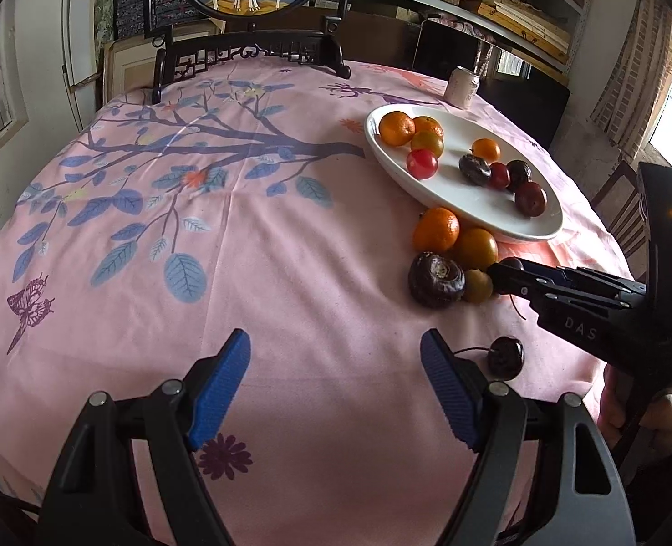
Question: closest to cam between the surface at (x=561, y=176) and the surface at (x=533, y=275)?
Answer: the surface at (x=533, y=275)

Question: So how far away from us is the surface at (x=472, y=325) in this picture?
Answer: roughly 0.179 metres

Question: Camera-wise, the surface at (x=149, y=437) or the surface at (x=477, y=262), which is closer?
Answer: the surface at (x=149, y=437)

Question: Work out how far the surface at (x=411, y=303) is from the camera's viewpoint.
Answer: roughly 0.182 metres

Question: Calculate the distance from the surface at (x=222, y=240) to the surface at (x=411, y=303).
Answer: roughly 0.138 metres

